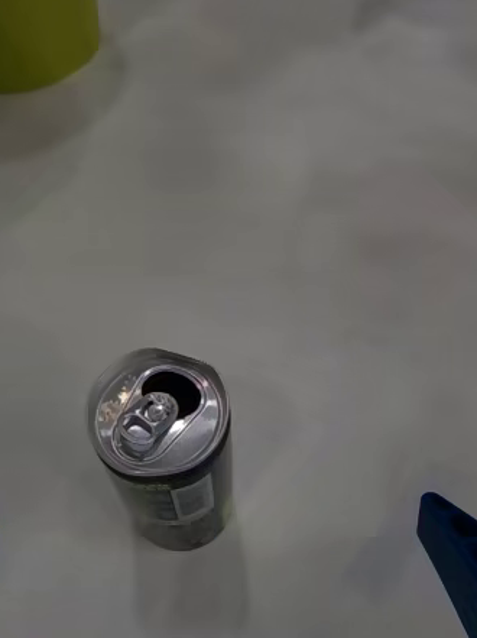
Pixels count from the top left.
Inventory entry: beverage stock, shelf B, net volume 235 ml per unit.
Query: Which one's nearer, the can at column 165, row 446 or point column 54, row 128?
Result: the can at column 165, row 446
Query: Can you measure point column 328, row 533 to the can at column 165, row 446?
Result: 12.5 centimetres
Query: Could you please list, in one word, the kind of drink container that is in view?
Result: Can
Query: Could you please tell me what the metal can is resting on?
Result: The can is resting on a pale grey surface.
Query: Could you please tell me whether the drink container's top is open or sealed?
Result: The top has been opened.
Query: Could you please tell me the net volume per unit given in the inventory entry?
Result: The net volume per unit is 235 ml.
